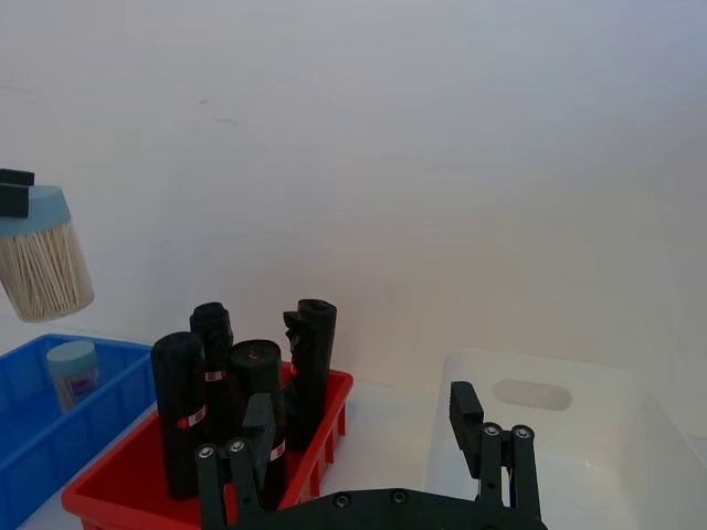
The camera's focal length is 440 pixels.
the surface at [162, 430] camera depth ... 38.5 centimeters
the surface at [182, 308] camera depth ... 67.0 centimeters
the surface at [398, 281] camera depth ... 55.7 centimeters
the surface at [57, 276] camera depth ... 26.5 centimeters
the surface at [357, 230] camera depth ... 55.2 centimeters
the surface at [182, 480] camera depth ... 40.3 centimeters
